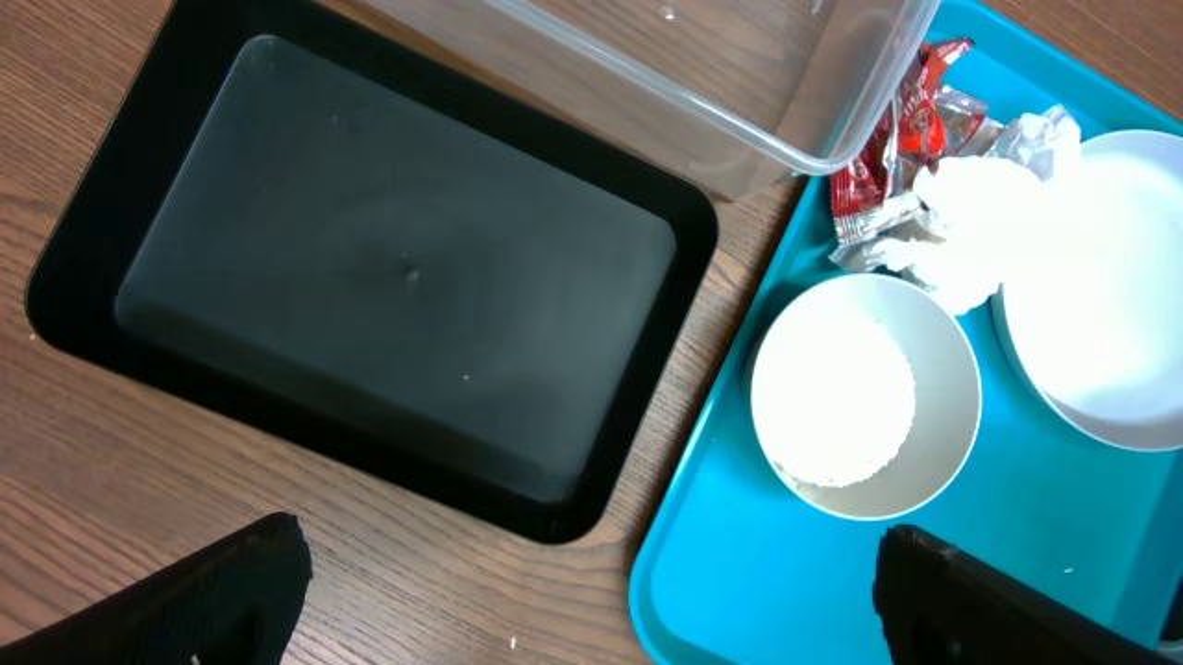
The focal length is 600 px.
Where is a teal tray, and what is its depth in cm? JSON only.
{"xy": [1058, 507], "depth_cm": 35.4}
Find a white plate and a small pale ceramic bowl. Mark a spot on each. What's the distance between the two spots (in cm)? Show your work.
White plate: at (1091, 303), depth ≈ 36.0 cm
Small pale ceramic bowl: at (877, 296), depth ≈ 31.2 cm
Gap in the image plane ≈ 15.4 cm
Depth gap = 36.0 - 31.2 = 4.8 cm
Distance = √(gap in the image plane² + depth gap²) = √(15.4² + 4.8²) = 16.1 cm
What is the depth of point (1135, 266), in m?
0.365
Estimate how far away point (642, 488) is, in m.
0.326
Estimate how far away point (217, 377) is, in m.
0.299
